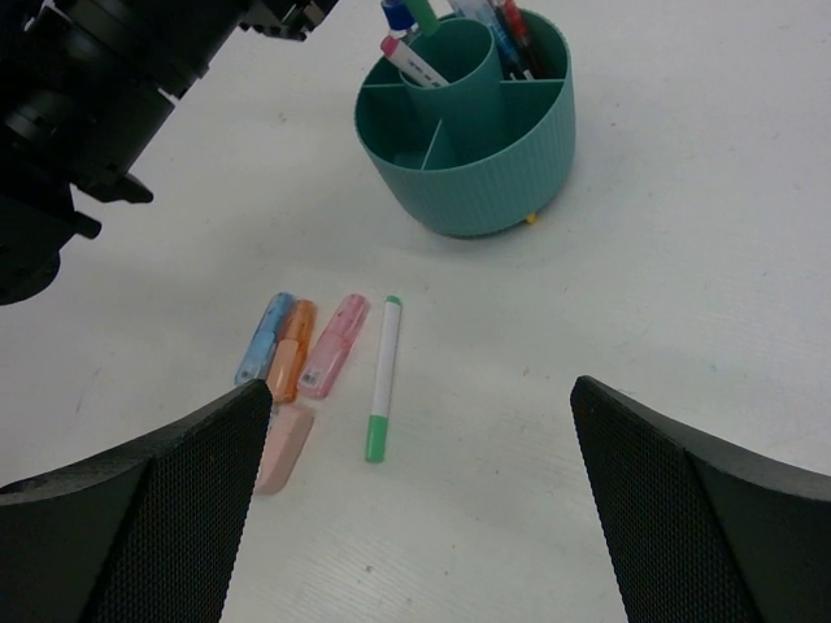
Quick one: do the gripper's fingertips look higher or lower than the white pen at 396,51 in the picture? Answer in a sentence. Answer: In the picture, the gripper's fingertips appear lower than the white pen at 396,51.
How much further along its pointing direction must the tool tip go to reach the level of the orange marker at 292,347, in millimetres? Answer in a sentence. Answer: The axial distance from the jaws to the orange marker at 292,347 is 153 millimetres.
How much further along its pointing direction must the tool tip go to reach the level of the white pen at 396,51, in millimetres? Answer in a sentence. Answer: The axial distance from the jaws to the white pen at 396,51 is 231 millimetres.
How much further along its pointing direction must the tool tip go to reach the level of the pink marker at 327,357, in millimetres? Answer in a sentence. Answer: The axial distance from the jaws to the pink marker at 327,357 is 138 millimetres.
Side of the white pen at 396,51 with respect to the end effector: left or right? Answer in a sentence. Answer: To reach the white pen at 396,51, the hand has to go left.
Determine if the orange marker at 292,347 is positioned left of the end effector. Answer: yes
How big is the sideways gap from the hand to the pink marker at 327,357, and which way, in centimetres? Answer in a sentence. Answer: I need to move sideways to line up with the pink marker at 327,357, and the move is 7.1 centimetres to the left.
